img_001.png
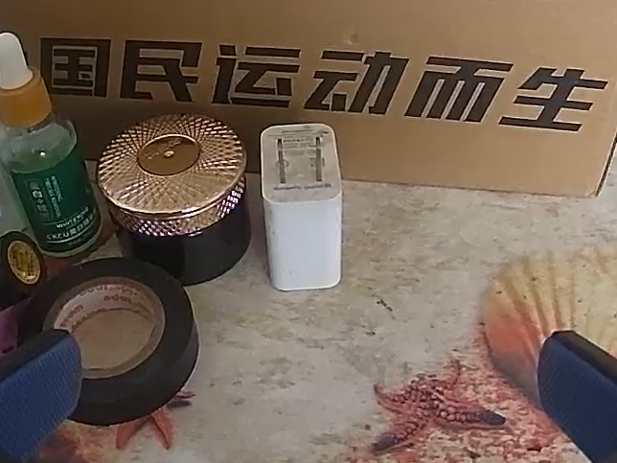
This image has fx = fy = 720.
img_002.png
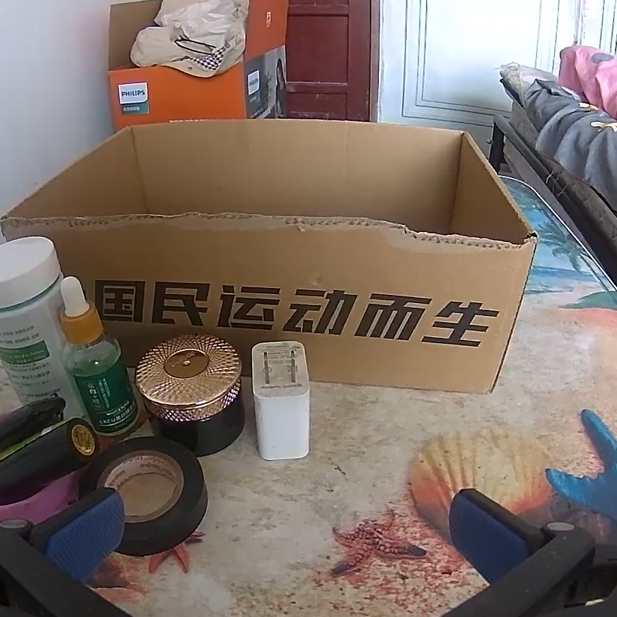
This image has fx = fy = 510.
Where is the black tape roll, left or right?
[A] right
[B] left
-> [B] left
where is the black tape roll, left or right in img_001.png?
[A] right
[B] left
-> [B] left
